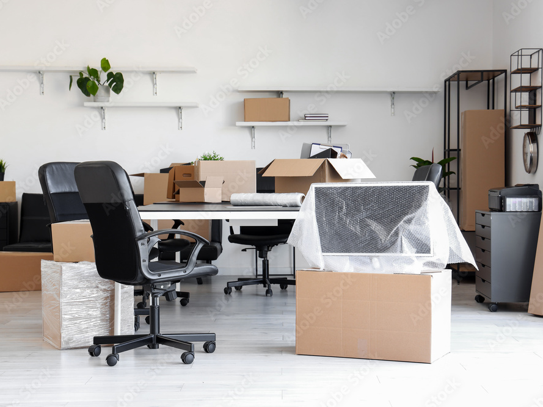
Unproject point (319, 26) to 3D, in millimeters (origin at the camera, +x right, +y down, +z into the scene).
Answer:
(479, -1760, 5023)

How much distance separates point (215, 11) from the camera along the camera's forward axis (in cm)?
502

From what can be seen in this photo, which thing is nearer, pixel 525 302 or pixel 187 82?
pixel 525 302

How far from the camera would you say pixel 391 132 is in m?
5.04

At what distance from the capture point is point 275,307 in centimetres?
357

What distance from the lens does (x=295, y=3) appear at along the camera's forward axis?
197 inches

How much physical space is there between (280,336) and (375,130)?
2.82 m

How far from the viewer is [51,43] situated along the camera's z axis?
5021 mm

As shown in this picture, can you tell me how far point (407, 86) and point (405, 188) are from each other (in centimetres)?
297

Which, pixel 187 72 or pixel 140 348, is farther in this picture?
pixel 187 72

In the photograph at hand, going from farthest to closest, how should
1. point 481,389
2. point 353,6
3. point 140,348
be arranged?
point 353,6 > point 140,348 > point 481,389

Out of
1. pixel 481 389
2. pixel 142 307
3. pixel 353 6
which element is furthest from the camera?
pixel 353 6

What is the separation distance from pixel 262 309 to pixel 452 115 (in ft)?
9.35

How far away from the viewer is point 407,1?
4.99 meters

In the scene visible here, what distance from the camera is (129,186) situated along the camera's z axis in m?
2.30

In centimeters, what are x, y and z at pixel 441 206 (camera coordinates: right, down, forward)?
(75, 1, 222)

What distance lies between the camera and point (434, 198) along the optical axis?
7.23 feet

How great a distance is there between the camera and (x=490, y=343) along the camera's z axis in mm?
2685

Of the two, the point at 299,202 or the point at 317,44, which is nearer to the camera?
the point at 299,202

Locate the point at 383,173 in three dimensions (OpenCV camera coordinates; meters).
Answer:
(1.11, -0.30, 5.04)

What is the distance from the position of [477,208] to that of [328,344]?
2.71m

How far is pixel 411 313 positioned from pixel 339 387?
492 millimetres

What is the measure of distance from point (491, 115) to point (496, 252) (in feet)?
5.39
